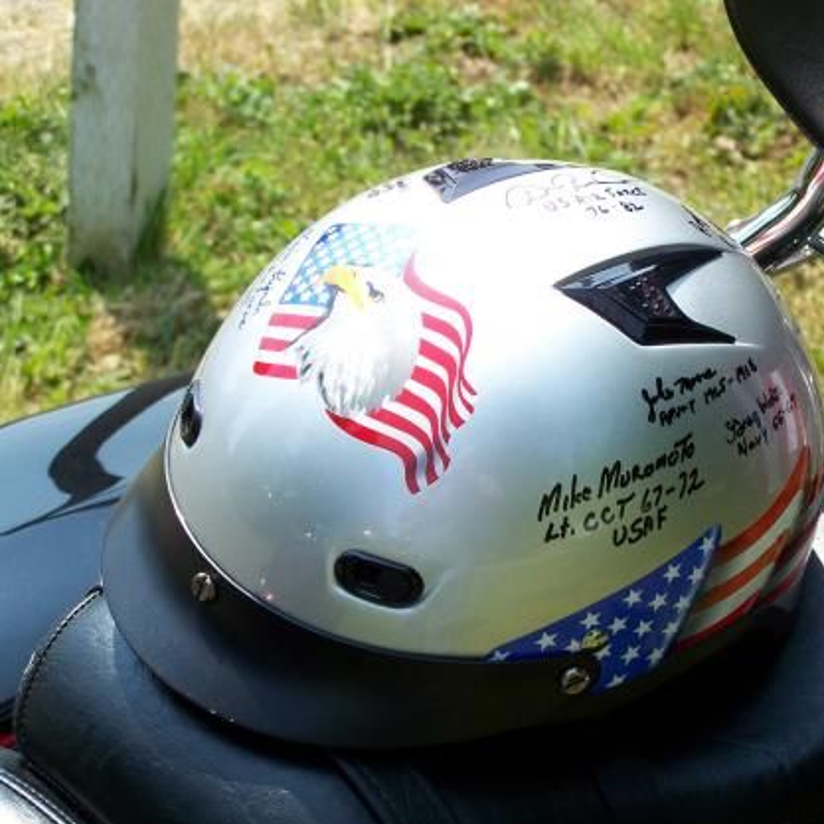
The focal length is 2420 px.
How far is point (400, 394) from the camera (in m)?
0.97
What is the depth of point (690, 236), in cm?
104.8
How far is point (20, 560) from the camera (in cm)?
110.6
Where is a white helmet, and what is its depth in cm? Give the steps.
Position in the image: (477, 463)
Edges: (115, 617), (791, 327)
Size in the image = sqrt((791 - 115)^2 + (617 - 327)^2) = 736 px
Physical size: about 30.0 cm
Depth = focal length * physical size / size in the image = 2420 * 30.0 / 736 = 98.6 cm
